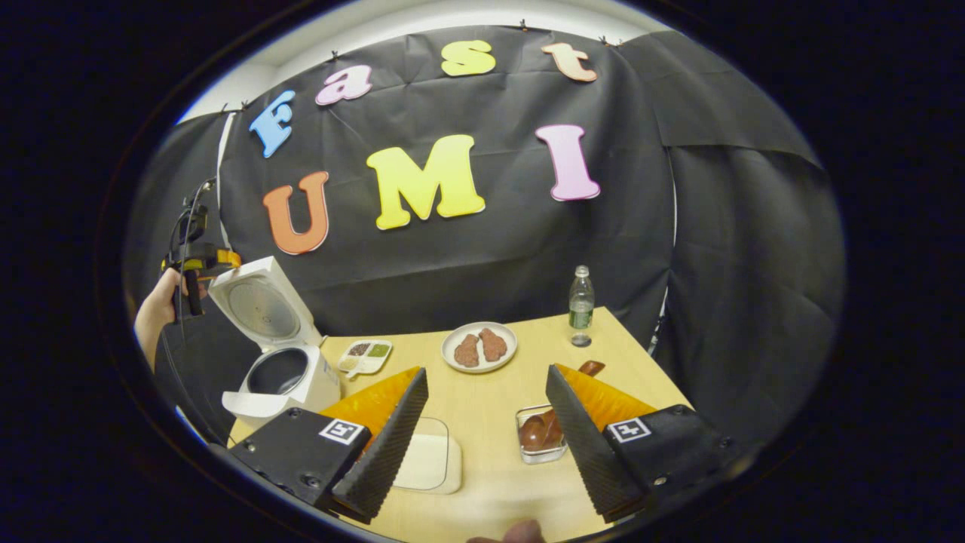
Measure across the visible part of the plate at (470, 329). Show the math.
Physical span ~ 21.0 cm
Edge pixels: (441, 353), (516, 341)
Apparent span = sqrt((516 - 441)**2 + (353 - 341)**2) = 76 px
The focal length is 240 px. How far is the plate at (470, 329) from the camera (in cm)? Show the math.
Distance from the camera = focal length * physical span / apparent span = 240 * 21.0 / 76 = 66.3 cm
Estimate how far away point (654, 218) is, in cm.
76.2
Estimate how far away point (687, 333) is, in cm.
71.9
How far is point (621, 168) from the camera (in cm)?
70.6
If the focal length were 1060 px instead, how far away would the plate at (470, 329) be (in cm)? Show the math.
Distance from the camera = focal length * physical span / apparent span = 1060 * 21.0 / 76 = 292.9 cm
